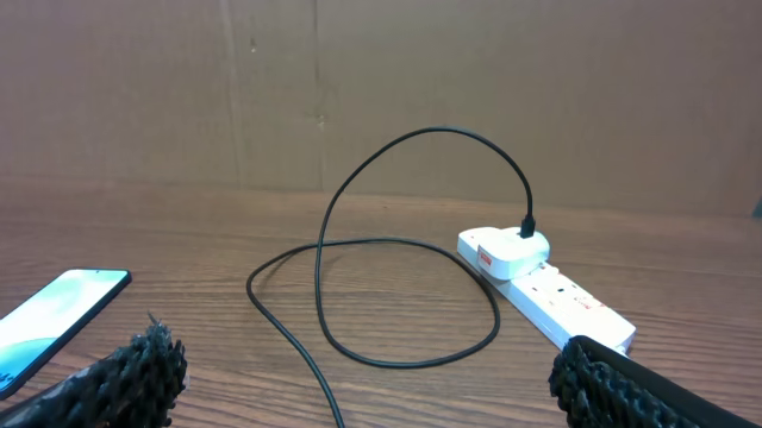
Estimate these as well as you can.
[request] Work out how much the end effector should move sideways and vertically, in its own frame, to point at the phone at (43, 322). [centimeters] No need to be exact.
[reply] Left 31 cm, down 17 cm
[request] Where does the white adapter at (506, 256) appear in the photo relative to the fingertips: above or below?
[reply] Above
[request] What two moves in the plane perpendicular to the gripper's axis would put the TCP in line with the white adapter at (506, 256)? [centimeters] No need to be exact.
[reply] Right 12 cm, down 12 cm
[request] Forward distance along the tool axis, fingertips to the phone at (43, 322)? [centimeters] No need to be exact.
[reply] Approx. 20 cm
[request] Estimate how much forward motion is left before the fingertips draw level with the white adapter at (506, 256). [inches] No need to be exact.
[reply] Approx. 10 in
